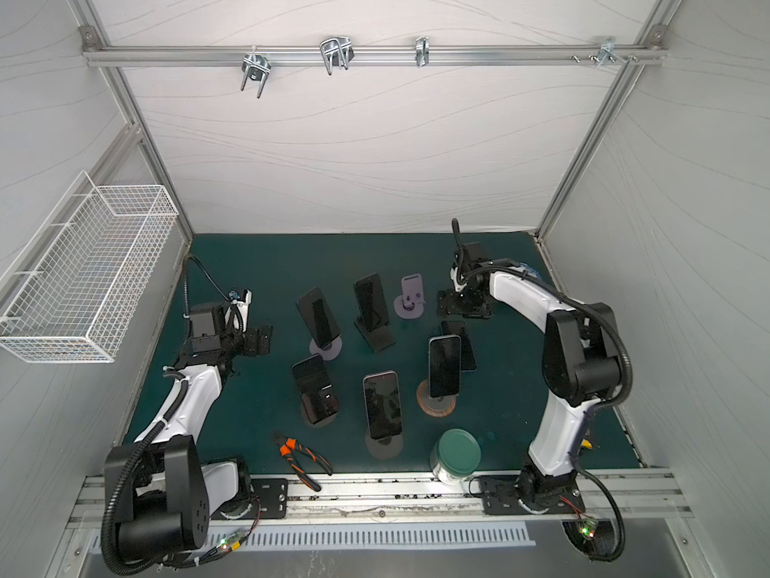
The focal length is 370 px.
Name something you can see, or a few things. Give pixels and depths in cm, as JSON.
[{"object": "black square phone stand", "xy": [378, 335], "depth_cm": 99.3}, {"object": "green lid jar", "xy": [456, 451], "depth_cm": 71.4}, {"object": "white slotted cable duct", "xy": [467, 534], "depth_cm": 72.1}, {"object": "orange black pliers", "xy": [289, 446], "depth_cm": 81.0}, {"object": "lilac phone stand", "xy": [410, 304], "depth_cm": 100.7}]
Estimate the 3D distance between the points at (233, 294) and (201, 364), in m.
0.191
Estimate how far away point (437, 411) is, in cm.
86.1
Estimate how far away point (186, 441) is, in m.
0.433
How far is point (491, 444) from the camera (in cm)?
83.2
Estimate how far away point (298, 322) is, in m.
0.881
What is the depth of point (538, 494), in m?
0.677
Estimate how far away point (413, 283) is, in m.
0.989
